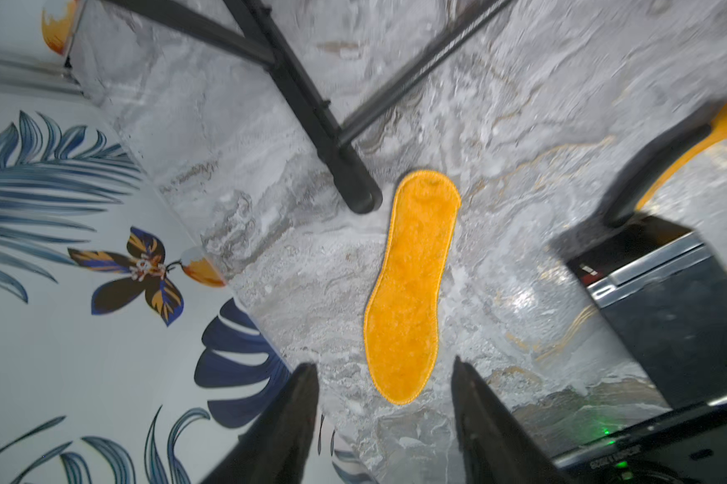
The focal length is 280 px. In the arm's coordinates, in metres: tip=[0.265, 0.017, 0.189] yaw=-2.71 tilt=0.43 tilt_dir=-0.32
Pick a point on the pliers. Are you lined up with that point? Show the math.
Pliers: at (650, 162)
Where the gripper would land: (446, 245)
Offset right in the image ≈ 0.142 m
Offset up in the image ≈ 0.070 m
Image right, in the arm's axes = (cos(yaw), sin(yaw)) = (cos(-2.71), sin(-2.71)) = (-0.908, -0.418)
Image up, in the arm's axes = (-sin(yaw), cos(yaw)) = (0.418, -0.908)
Move = offset right * image right + offset up * image up = 0.142 * (-0.908, -0.418) + 0.070 * (0.418, -0.908) = (-0.100, -0.123) m
Goal = tip + move = (0.265, 0.017) + (-0.100, -0.123) = (0.165, -0.106) m
Distance to move = sqrt((-0.100)^2 + (-0.123)^2) = 0.159 m
Lined up (within 0.02 m)? 0.159 >= 0.02, so no
